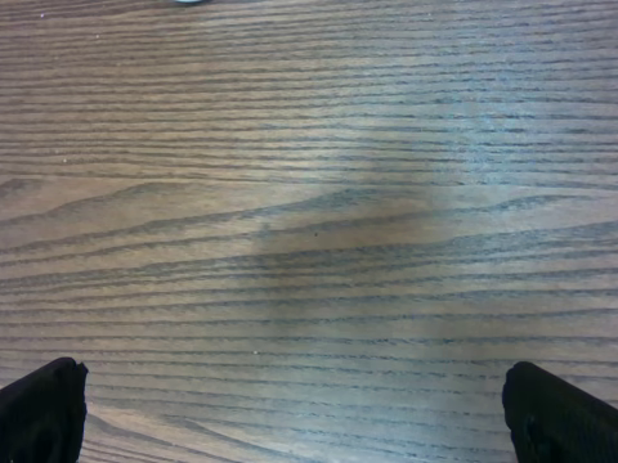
For this image, is the camera closer to point (514, 248) or not, when compared with point (157, 224)? Answer yes or no.
Yes.
Report the depth value at point (609, 167). A rough figure will do. Tell me briefly.
Somewhere near 158 mm.
Where along the depth axis is point (162, 171), counting from the camera? A rough figure will do. Tell me briefly.
That's 200 mm.
Range to point (344, 175)? A rough figure will do. Tell me briefly.
I'd say 181 mm.
Report the depth value at point (500, 73). A rough figure will do. Tell me briefly.
The camera is 163 mm from point (500, 73).
Depth to point (533, 373), please. A rough figure will do. Tell me briefly.
It's roughly 85 mm from the lens.
Find the distance between point (157, 224) and point (162, 171). A rough figure will do. Tell me briefly.
approx 26 mm
How distant is point (514, 248) from point (500, 73)? A rough figure will do. Tell me briefly.
Around 69 mm, point to point.
